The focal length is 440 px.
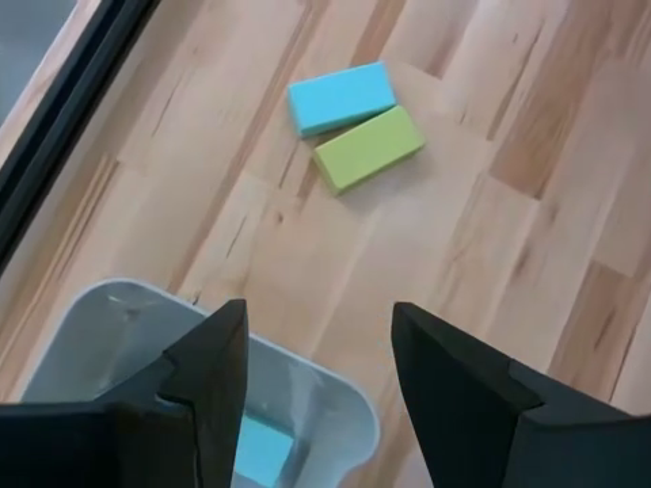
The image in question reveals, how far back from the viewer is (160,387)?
0.063 meters

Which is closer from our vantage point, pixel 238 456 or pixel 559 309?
pixel 238 456

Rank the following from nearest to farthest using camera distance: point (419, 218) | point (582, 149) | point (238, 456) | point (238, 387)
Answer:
point (238, 387)
point (238, 456)
point (419, 218)
point (582, 149)

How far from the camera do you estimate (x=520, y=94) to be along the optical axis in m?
0.300

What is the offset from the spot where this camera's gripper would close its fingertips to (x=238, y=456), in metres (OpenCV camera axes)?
(-0.049, 0.094, 0.121)

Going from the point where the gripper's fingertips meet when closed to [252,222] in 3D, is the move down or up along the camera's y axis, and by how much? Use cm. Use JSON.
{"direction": "up", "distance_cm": 3.3}

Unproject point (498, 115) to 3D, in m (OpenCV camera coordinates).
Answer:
(0.113, -0.084, 0.296)

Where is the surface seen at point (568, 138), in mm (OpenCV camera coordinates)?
(160, -69, 301)

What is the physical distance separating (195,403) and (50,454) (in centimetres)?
3.0

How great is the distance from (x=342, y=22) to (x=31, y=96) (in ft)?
0.651

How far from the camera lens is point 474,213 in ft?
0.936

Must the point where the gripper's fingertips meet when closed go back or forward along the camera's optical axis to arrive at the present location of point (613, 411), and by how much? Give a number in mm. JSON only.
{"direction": "back", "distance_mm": 48}

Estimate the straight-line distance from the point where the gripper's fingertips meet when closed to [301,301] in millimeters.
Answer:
155

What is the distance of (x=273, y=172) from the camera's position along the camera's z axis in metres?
0.270

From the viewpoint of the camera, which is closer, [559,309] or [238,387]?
[238,387]

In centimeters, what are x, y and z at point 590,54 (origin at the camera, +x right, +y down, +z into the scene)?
(18.0, -12.9, 31.1)

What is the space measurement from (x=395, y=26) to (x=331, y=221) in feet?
0.455

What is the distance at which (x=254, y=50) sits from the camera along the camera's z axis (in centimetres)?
27.8

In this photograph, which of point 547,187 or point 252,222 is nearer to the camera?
point 252,222

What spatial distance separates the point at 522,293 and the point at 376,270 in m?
0.094

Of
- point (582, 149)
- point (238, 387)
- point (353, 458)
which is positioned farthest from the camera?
point (582, 149)

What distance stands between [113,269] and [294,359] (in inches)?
5.16

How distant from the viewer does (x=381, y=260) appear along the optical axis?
27.3cm

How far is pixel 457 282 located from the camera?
27.8cm

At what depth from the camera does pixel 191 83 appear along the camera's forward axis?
0.270 metres

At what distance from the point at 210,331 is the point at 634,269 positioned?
12.03 inches

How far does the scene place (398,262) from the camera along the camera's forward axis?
0.275 m
